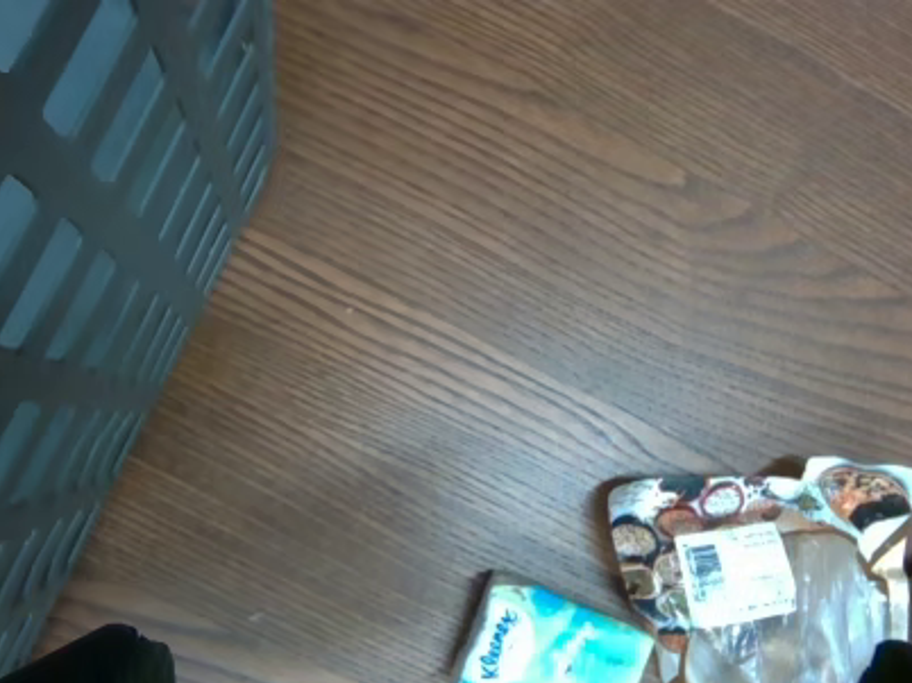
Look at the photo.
Operator: Benchmarked against the grey slatted basket at pixel (28, 139), is the glossy teal tissue pack farther or closer from the viewer's standpoint?
Robot: Farther.
Operator: Taking the glossy teal tissue pack as the reference point, is the grey slatted basket at pixel (28, 139) to the right or to the left in the picture?
Robot: Left.
Operator: The glossy teal tissue pack doesn't move. Which direction in the frame, up or down, does the grey slatted basket at pixel (28, 139) have to travel to reach it?
Robot: Down.
